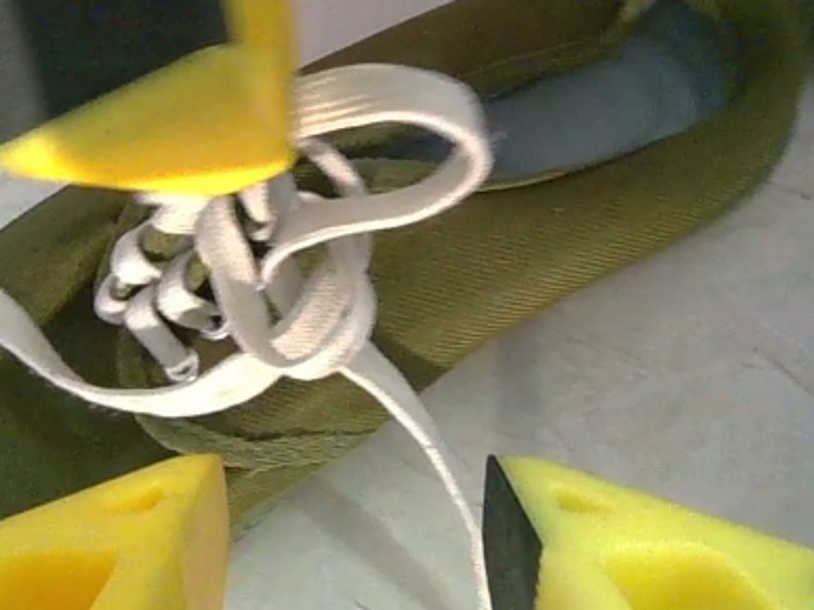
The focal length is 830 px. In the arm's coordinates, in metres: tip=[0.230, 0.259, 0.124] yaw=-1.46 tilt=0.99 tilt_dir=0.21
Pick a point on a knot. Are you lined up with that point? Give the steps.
Knot: at (289, 301)
Where the gripper would land if it went straight down: (436, 580)
Offset right in the image ≈ -0.016 m
Offset up in the image ≈ 0.038 m
Image right, in the arm's axes = (cos(yaw), sin(yaw)) = (cos(-1.46), sin(-1.46)) = (0.111, -0.994)
Image up, in the arm's axes = (-sin(yaw), cos(yaw)) = (0.994, 0.111)
Move = offset right · image right + offset up · image up = -0.016 · (0.111, -0.994) + 0.038 · (0.994, 0.111) = (0.036, 0.020) m
New position = tip + move = (0.230, 0.259) + (0.036, 0.020) = (0.266, 0.279) m
Distance to move = √(0.036² + 0.020²) = 0.041 m
Lined up (within 0.02 m)? 0.041 ≥ 0.02, so no
